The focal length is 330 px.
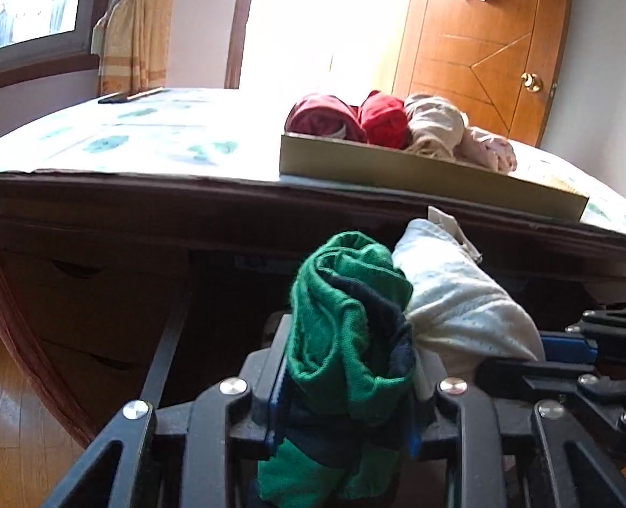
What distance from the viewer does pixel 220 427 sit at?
0.212ft

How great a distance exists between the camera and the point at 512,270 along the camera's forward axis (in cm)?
26.5

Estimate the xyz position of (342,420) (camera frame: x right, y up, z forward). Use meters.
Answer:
(0.007, -0.046, 0.084)

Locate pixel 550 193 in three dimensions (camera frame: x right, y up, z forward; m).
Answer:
(0.214, 0.055, 0.243)

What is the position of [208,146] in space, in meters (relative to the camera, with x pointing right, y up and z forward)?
(-0.092, 0.093, 0.271)

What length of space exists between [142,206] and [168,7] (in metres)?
1.16

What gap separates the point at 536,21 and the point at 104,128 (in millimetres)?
1265

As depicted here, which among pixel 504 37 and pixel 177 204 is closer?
pixel 177 204

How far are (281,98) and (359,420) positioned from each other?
633 mm

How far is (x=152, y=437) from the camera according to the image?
0.06m

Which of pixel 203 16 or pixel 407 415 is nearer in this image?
pixel 407 415

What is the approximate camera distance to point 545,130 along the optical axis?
884 millimetres

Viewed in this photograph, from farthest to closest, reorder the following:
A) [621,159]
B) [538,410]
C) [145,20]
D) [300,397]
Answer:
[145,20]
[621,159]
[300,397]
[538,410]

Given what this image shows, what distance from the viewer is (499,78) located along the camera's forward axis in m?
0.95

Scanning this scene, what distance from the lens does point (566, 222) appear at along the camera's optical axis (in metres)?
0.25

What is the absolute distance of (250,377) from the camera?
0.279 ft

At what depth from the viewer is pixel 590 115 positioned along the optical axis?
0.71 metres

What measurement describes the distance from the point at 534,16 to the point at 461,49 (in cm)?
36.9

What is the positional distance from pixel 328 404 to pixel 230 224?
17.3 centimetres

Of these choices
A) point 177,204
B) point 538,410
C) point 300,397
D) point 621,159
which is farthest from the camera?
point 621,159

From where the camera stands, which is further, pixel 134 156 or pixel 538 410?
pixel 134 156

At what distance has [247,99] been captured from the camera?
0.56 meters

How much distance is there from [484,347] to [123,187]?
23.8cm
